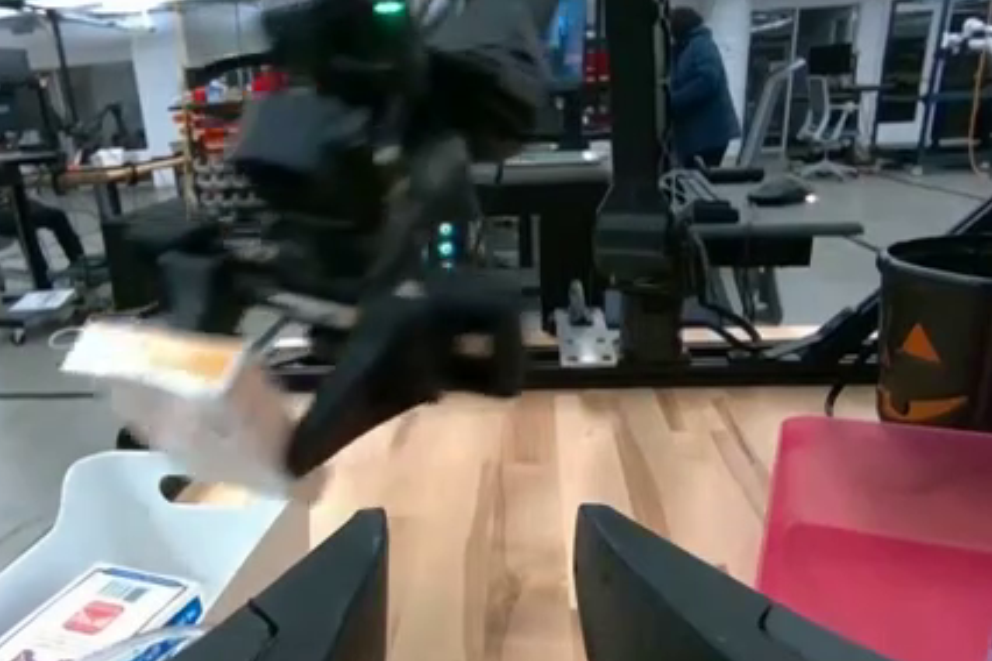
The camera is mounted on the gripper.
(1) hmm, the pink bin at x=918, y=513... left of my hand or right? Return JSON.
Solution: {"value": "right"}
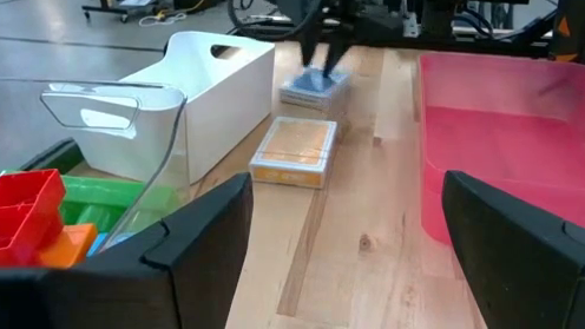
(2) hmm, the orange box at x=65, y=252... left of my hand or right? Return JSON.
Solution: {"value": "left"}
